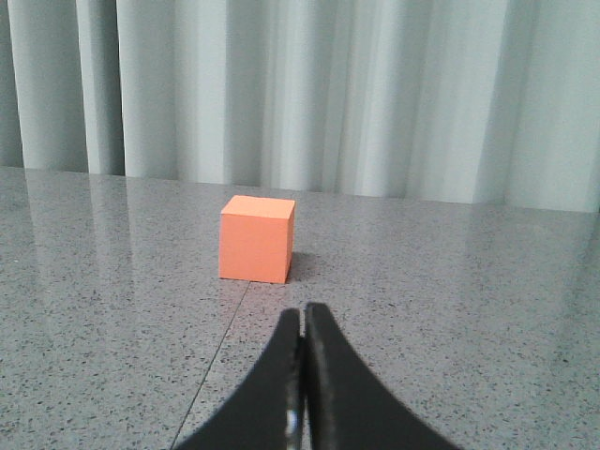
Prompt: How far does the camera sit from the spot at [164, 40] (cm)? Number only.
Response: 70.8

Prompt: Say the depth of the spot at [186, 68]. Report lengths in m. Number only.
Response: 0.717

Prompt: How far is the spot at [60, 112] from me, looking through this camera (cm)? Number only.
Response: 76.0

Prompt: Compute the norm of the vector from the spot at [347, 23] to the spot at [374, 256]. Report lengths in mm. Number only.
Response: 376

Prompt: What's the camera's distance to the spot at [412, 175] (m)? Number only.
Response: 0.748

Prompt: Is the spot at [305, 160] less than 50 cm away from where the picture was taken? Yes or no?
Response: no

